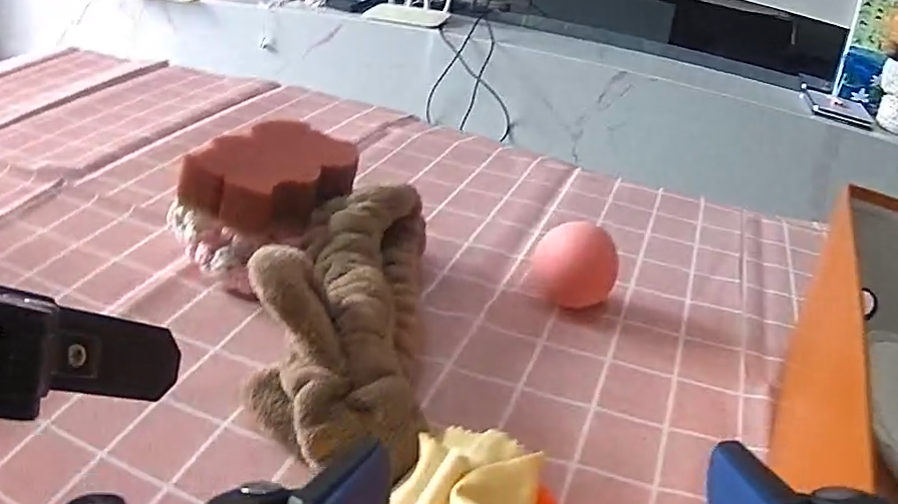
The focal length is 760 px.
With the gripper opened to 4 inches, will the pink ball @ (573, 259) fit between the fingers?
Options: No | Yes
Yes
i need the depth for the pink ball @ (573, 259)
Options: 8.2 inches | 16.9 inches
16.9 inches
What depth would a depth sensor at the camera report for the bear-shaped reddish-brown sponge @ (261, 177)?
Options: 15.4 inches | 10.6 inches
15.4 inches
